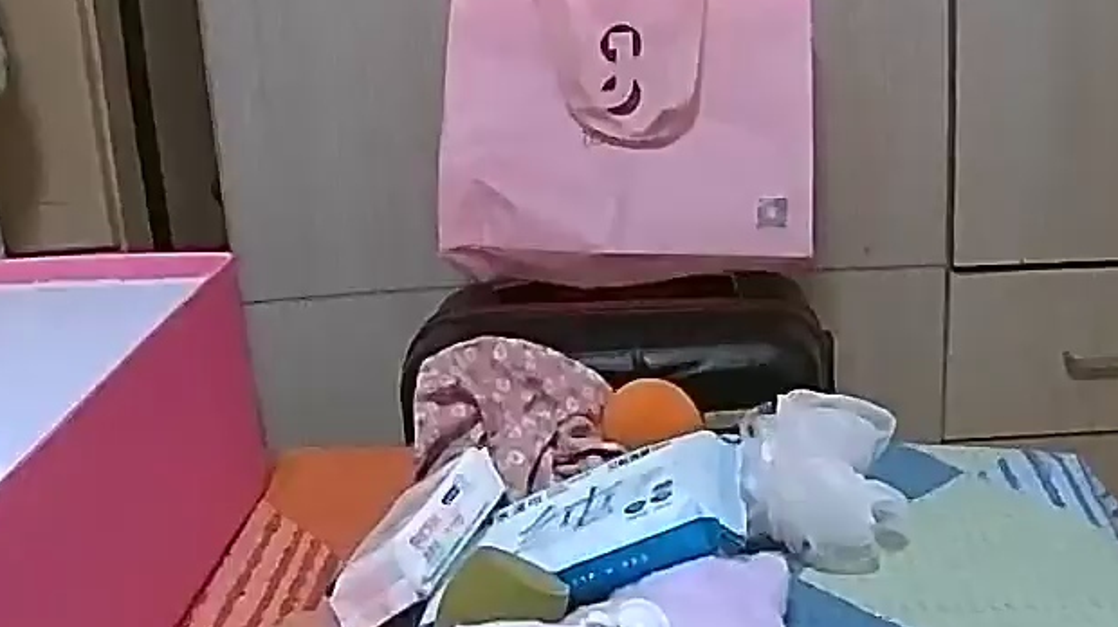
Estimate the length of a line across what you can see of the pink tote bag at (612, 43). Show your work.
Actual span ≈ 31.2 cm
Edge pixels: (446, 43), (810, 43)
Apparent span = 810 − 446 = 364 px
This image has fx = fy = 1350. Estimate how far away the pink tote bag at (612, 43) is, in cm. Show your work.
Distance = focal length × actual span / apparent span = 1350 × 31.2 / 364 = 115.7 cm
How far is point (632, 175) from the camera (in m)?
1.107
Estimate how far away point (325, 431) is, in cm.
134.9
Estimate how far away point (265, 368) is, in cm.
131.7
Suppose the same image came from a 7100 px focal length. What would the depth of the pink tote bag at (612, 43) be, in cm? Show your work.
Distance = focal length × actual span / apparent span = 7100 × 31.2 / 364 = 608.6 cm
